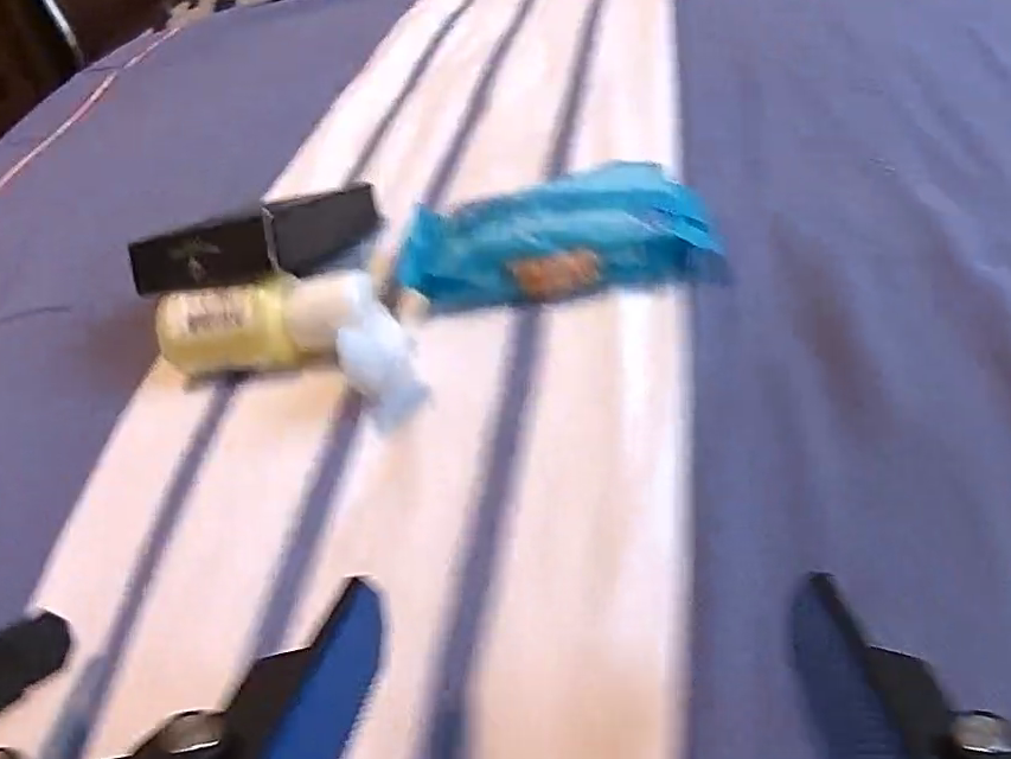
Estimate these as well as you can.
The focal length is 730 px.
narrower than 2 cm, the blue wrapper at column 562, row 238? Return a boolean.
False
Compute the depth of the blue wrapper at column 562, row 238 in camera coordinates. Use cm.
About 22 cm.
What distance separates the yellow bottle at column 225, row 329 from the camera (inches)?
About 9 in.
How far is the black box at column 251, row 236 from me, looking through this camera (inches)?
About 8 in.
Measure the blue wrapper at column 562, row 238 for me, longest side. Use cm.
About 10 cm.
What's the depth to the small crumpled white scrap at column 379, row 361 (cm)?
About 20 cm.
